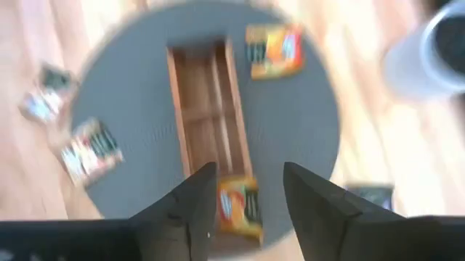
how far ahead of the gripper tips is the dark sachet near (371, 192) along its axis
The approach-axis offset between the TCP and the dark sachet near (371, 192) is 17 cm.
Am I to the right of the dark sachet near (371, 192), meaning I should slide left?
no
